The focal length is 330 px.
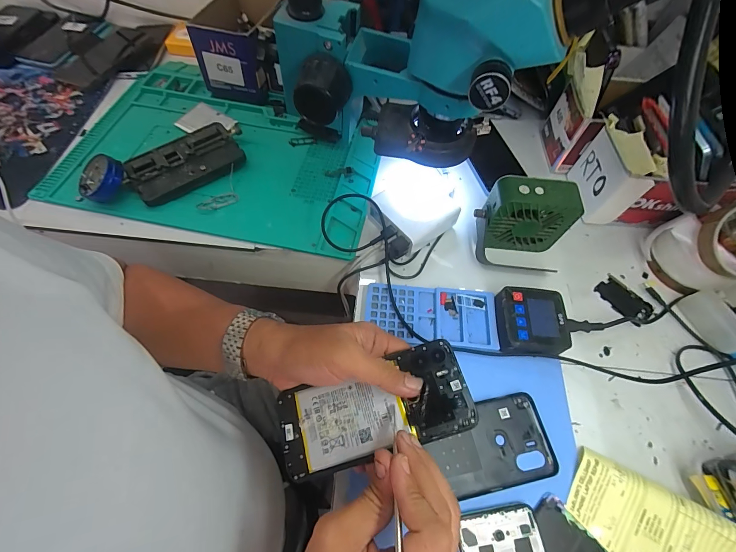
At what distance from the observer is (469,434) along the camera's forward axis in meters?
0.329

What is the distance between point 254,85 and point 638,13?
60.2cm

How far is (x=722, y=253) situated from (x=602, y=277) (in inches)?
4.59

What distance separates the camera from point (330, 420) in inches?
10.95

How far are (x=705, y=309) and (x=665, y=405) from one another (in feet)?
0.425

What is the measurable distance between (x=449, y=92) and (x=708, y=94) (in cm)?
36.9

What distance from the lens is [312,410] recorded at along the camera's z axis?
284mm

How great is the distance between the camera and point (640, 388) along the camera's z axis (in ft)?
1.213

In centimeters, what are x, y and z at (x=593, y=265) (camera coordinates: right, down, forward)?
(30.1, -1.4, 44.1)

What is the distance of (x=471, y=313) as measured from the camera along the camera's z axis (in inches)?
15.17

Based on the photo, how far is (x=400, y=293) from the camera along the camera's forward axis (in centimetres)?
39.2

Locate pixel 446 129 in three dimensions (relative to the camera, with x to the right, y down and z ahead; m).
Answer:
(0.089, -0.166, 0.375)

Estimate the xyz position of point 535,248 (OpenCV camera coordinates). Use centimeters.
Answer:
(22.2, -3.7, 43.8)

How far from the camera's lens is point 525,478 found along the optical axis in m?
0.311

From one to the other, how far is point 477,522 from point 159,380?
0.294 metres

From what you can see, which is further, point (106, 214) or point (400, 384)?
point (106, 214)

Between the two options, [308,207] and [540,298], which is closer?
[540,298]

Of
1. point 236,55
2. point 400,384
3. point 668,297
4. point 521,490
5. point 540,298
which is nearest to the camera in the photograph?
point 400,384

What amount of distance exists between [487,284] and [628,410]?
197mm

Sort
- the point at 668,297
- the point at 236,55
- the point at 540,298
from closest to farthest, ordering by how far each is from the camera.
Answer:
the point at 540,298, the point at 668,297, the point at 236,55

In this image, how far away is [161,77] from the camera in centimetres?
57.0

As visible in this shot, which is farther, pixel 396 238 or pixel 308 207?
pixel 308 207

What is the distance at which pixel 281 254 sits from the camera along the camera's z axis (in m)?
0.434
